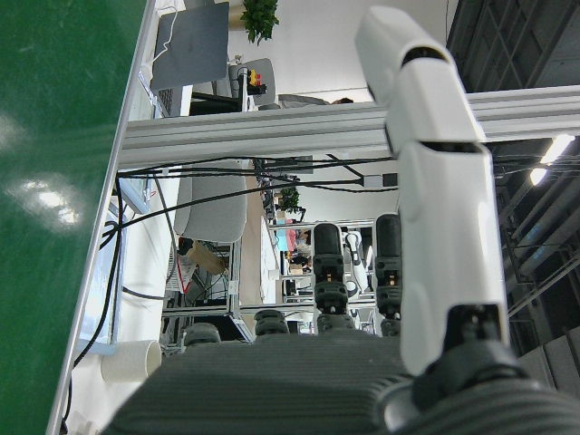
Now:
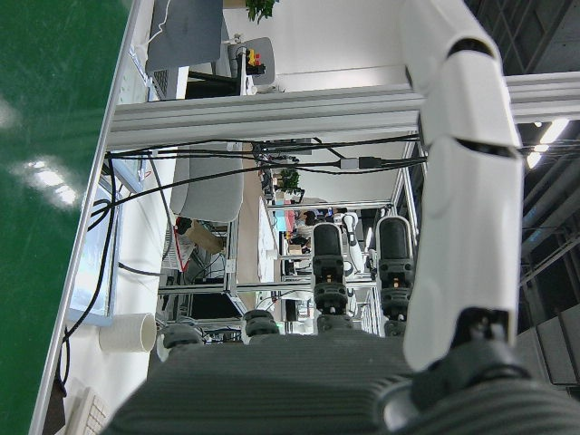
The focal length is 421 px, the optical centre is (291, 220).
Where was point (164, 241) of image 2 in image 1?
[168, 263]
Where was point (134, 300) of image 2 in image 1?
[138, 326]
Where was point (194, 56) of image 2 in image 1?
[199, 75]
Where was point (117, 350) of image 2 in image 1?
[120, 379]
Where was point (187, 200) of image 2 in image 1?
[190, 220]
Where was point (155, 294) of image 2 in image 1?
[159, 318]
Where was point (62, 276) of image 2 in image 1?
[71, 310]
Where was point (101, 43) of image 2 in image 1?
[113, 54]
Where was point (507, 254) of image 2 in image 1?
moved
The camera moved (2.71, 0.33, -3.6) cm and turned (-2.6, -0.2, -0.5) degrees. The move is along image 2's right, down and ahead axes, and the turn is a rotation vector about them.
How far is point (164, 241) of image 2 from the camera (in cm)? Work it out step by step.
Same point in image 1: (168, 263)
Lens distortion: small
With the camera's turn undone = (168, 263) rotated by (2.6, 0.2, 0.5) degrees = (170, 243)
Parallax in x = 170 - 164 = 6 px, too small to triangulate
Estimated depth ≈ 132.2 cm
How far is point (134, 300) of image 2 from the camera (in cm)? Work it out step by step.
Same point in image 1: (138, 326)
Lens distortion: small
With the camera's turn undone = (138, 326) rotated by (2.6, 0.2, 0.5) degrees = (140, 304)
Parallax in x = 140 - 134 = 6 px, too small to triangulate
Estimated depth ≈ 107.8 cm
